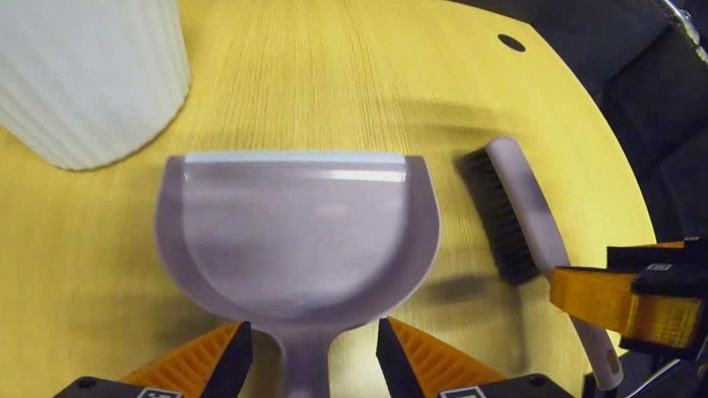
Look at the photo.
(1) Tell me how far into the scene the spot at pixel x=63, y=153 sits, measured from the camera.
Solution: The spot at pixel x=63, y=153 sits about 0.168 metres away.
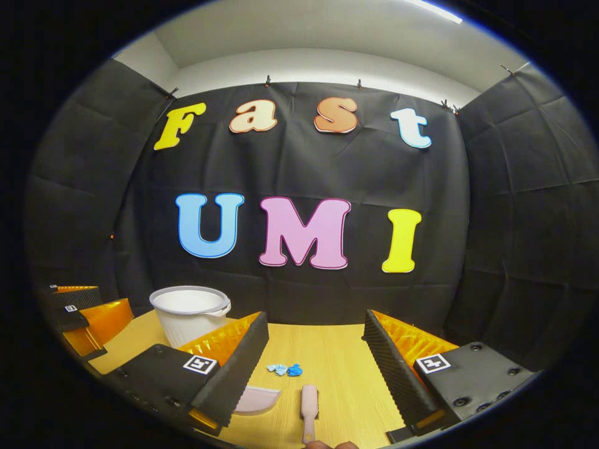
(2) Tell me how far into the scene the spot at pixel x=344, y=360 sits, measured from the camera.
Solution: The spot at pixel x=344, y=360 sits about 0.493 metres away.
